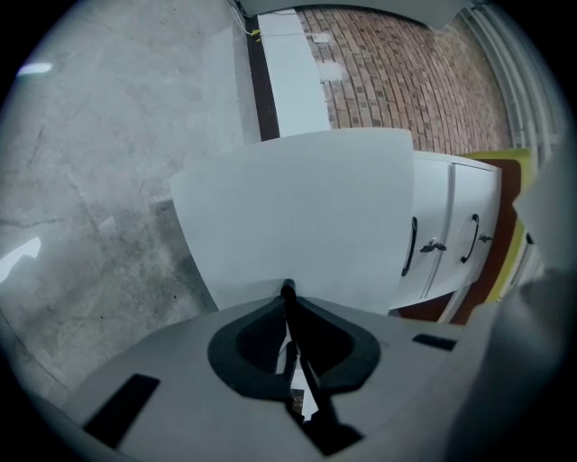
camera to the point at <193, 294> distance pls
18.6 centimetres

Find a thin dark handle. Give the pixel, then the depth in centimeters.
<287, 291>, 10.8 centimetres

